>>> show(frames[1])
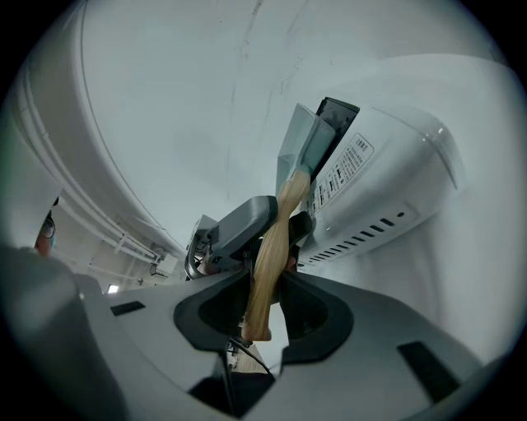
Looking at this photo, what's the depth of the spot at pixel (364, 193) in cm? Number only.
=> 8.0
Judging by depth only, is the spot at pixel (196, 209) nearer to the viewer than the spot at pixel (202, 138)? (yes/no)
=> no
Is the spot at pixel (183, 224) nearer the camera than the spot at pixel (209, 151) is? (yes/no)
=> no
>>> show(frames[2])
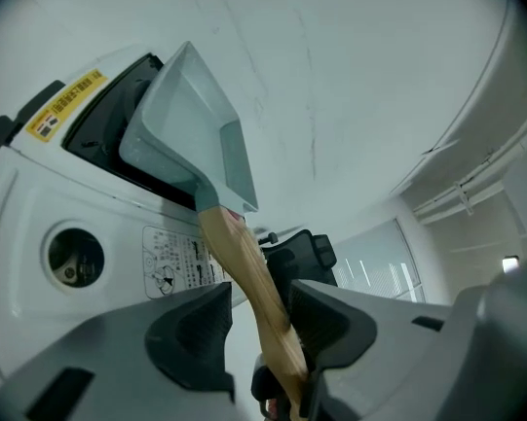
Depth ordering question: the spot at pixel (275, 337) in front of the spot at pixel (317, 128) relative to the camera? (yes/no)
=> yes
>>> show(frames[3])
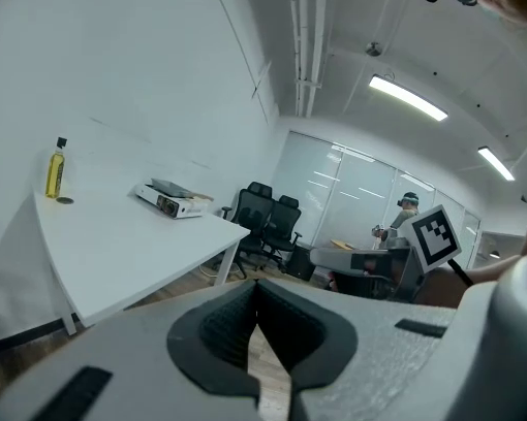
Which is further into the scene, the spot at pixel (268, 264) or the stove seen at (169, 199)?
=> spot at pixel (268, 264)
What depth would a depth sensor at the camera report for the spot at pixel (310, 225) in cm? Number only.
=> 281.6
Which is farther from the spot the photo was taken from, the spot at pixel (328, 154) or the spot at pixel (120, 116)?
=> spot at pixel (328, 154)
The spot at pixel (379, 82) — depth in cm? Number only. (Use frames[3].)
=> 138.6
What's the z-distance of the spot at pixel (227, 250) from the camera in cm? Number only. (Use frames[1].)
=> 12.3
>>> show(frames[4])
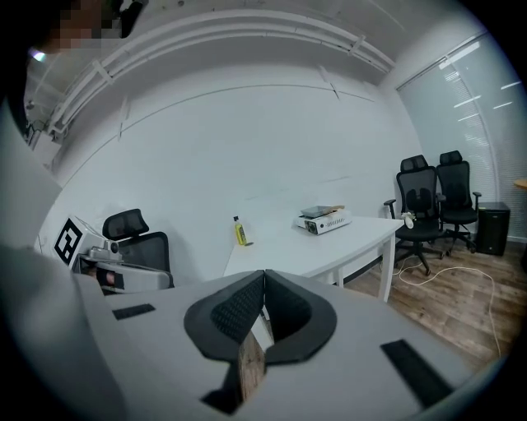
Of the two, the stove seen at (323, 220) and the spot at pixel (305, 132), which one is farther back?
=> spot at pixel (305, 132)
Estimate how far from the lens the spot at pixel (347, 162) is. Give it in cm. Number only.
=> 106.7
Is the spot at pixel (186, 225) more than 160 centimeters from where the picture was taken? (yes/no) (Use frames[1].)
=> no
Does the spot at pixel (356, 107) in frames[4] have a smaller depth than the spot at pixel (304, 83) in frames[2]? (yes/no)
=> no
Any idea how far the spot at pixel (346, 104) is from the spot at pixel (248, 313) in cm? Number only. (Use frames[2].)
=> 59.2
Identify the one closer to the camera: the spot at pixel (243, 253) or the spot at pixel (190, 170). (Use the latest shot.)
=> spot at pixel (243, 253)
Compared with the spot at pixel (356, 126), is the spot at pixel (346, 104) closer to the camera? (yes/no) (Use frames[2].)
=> yes
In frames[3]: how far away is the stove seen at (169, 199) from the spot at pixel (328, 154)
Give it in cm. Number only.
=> 280.1
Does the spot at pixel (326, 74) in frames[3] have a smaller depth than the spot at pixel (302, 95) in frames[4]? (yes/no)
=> no
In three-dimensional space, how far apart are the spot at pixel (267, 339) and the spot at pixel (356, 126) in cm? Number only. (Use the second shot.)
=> 59.6
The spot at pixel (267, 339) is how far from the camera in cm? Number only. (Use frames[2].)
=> 7.4
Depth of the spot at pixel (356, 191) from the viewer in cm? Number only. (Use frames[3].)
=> 262.2
